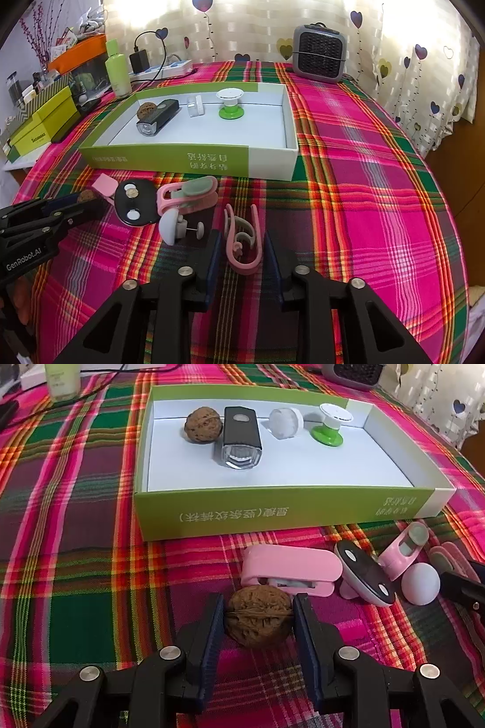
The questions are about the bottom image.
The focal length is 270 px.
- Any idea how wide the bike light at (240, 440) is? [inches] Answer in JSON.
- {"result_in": 1.1}
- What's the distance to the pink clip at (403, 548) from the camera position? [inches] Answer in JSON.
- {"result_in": 5.8}
